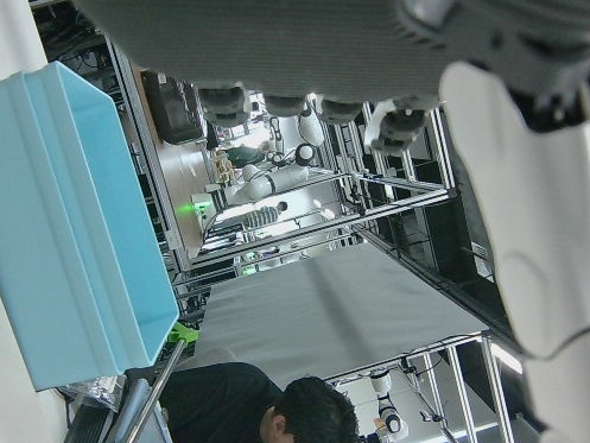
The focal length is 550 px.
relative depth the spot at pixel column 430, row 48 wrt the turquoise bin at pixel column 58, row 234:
-18 inches
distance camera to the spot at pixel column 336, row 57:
3 inches
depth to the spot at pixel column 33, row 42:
43 inches
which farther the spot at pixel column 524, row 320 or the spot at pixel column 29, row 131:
The spot at pixel column 29, row 131
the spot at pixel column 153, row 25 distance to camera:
3 inches
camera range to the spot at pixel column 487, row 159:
3 inches
